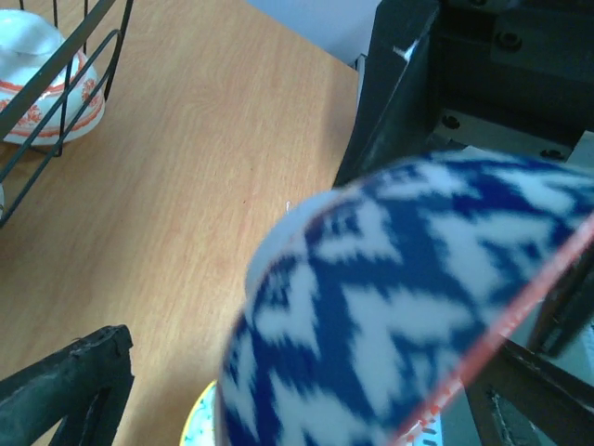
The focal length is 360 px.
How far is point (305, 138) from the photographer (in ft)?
1.654

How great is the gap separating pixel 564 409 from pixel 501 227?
0.124 feet

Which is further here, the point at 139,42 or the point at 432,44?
the point at 139,42

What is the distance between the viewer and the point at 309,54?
61.5 centimetres

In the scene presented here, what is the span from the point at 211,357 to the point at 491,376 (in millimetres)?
267

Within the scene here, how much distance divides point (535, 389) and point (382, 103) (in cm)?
8.4

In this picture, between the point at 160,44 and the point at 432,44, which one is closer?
the point at 432,44

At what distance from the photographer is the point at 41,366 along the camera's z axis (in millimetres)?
68

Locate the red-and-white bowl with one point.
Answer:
(46, 107)

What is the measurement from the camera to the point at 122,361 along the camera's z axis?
90 mm

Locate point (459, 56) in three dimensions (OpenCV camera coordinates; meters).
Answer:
(0.051, -0.050, 0.110)

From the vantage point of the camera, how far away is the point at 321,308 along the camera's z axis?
0.052 m

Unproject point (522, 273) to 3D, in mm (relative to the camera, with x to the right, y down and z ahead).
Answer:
(27, 6, 42)

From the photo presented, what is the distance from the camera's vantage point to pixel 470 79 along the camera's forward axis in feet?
0.366

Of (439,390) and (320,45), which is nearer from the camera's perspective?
(439,390)

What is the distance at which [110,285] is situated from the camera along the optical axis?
29.6cm

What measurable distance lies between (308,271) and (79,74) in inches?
10.58

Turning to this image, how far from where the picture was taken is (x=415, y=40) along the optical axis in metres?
0.108
